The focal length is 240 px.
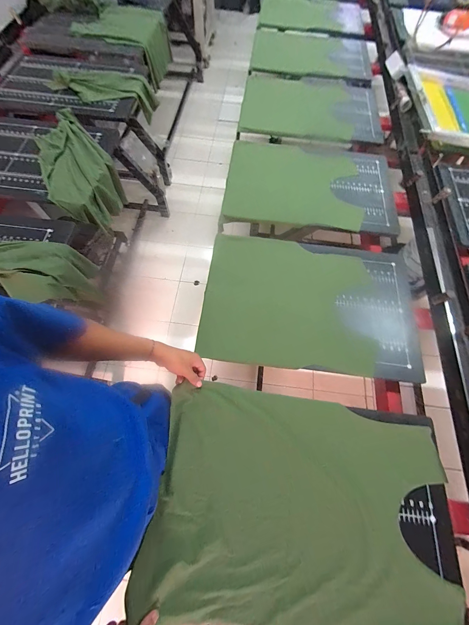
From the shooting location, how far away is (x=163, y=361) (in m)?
0.52

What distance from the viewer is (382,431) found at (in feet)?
1.88

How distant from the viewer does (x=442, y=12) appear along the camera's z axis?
4.060 ft

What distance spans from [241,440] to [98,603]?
0.34 m

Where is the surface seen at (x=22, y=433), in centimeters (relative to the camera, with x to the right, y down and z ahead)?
(-18.4, 10.6, 21.3)

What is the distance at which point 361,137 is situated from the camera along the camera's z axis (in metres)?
0.99

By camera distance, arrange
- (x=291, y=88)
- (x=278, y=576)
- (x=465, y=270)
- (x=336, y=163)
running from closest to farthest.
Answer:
(x=278, y=576) < (x=465, y=270) < (x=336, y=163) < (x=291, y=88)

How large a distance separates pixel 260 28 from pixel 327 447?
74.91 inches

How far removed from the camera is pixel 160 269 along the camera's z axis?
5.296 feet

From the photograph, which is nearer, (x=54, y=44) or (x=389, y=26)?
(x=54, y=44)

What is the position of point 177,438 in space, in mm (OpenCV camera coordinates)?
(-129, 289, 558)

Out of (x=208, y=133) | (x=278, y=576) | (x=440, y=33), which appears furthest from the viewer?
(x=208, y=133)

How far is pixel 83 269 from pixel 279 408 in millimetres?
744

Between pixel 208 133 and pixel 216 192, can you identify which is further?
pixel 208 133

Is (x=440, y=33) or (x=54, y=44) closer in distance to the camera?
(x=54, y=44)

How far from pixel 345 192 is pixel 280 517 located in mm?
974

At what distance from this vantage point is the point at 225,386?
60.4 cm

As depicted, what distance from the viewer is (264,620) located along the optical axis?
0.43m

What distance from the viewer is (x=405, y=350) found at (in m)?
0.64

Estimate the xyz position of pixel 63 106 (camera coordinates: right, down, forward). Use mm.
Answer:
(-678, -816, 969)

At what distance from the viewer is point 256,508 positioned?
0.52m

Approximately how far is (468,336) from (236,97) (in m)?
2.66

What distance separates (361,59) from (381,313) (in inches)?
53.60
